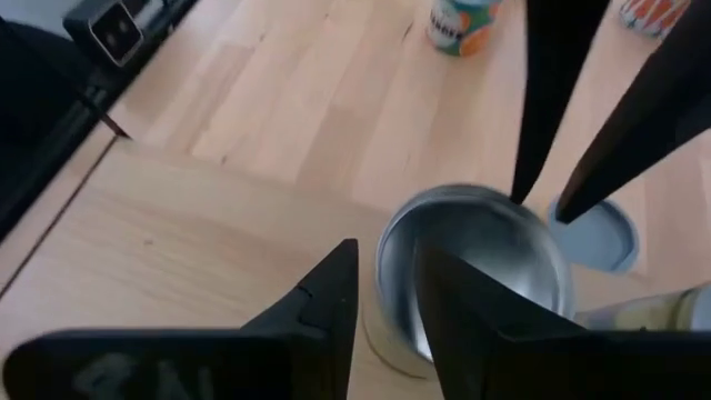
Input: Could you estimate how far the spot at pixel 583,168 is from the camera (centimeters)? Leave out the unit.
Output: 11.0
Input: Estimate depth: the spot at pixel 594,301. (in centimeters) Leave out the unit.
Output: 21.5
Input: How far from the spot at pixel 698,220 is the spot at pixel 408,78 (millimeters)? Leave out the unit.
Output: 271
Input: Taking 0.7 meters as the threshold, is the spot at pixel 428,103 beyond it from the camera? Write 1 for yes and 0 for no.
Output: 0
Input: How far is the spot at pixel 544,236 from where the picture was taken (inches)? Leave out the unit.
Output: 5.4
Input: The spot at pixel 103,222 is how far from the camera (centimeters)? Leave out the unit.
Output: 22.8
